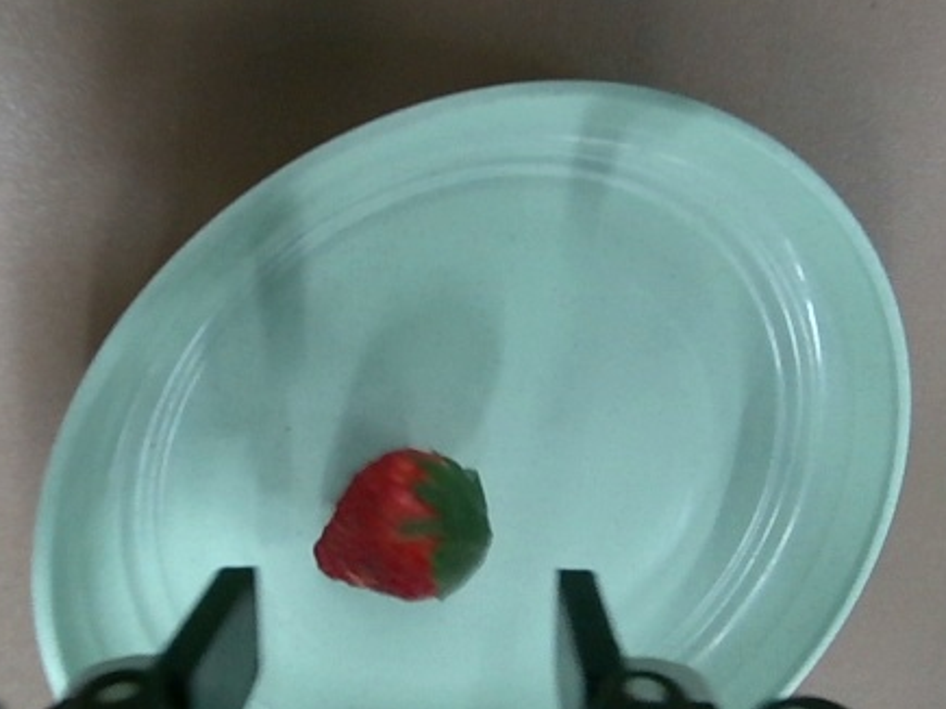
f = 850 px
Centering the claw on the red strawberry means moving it 0.0 inches left and 0.5 inches up.
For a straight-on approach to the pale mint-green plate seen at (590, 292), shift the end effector 1.6 inches right and 2.3 inches up.
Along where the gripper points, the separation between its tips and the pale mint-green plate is 1.3 inches.
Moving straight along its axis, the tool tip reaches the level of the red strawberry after 0.4 inches.
